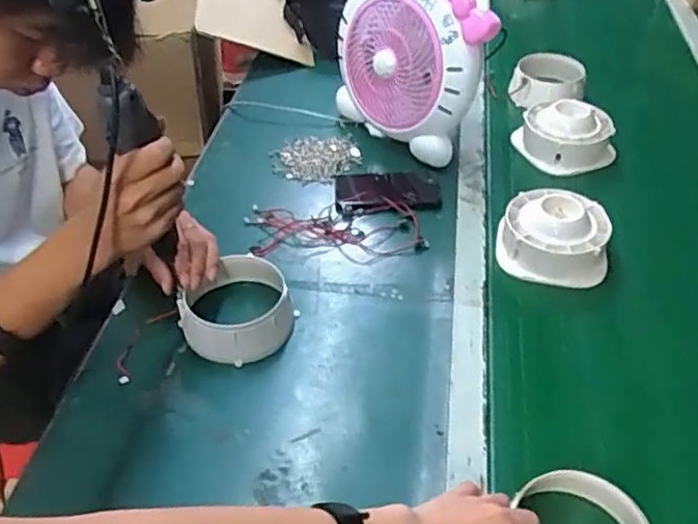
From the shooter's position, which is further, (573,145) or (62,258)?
(573,145)

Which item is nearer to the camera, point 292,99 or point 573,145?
point 573,145

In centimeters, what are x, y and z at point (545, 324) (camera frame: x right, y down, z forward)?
(23.5, 7.5, 78.7)

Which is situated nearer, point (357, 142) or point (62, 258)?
point (62, 258)

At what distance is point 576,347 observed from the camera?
2.515 feet

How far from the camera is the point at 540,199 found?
859mm

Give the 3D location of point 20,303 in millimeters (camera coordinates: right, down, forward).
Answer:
(-319, 40, 630)

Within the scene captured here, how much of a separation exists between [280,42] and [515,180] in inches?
22.43

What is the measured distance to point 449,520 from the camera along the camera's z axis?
0.47 meters

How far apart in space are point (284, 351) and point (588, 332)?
364mm

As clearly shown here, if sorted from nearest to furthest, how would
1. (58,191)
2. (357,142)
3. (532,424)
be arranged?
(532,424) → (58,191) → (357,142)

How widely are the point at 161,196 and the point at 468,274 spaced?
1.294ft

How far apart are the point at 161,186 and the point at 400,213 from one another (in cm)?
39.9

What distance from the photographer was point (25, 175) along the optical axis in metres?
0.93

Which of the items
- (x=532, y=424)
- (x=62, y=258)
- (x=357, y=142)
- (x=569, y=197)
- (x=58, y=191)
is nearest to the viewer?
(x=62, y=258)

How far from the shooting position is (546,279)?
830 mm

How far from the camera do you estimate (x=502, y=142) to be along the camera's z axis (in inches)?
42.55

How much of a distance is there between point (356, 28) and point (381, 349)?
1.728 ft

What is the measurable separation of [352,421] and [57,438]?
0.976 ft

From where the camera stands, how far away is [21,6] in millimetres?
568

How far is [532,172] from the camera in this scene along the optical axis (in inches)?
41.48

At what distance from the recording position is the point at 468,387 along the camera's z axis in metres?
0.69

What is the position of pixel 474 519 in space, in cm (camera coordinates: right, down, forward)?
(9.3, 19.1, 48.6)
